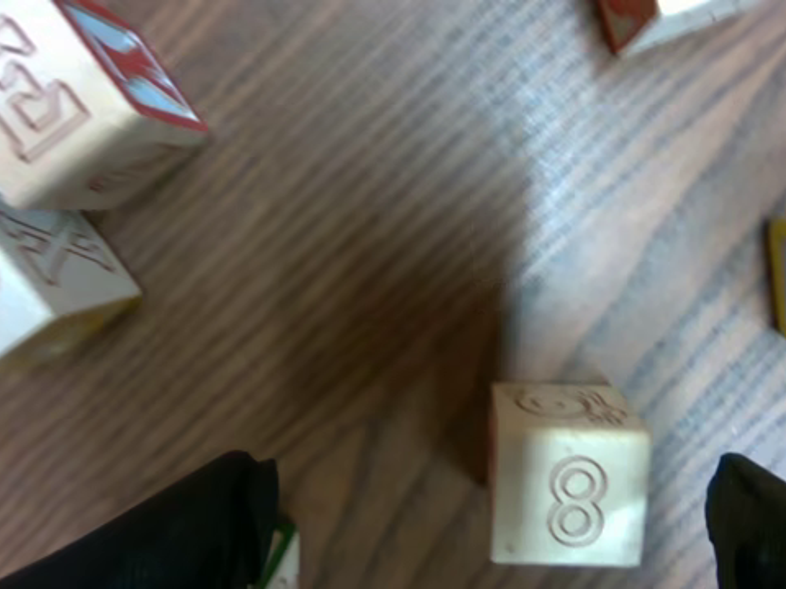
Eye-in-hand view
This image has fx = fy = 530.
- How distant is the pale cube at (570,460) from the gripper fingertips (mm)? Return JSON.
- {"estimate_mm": 22}
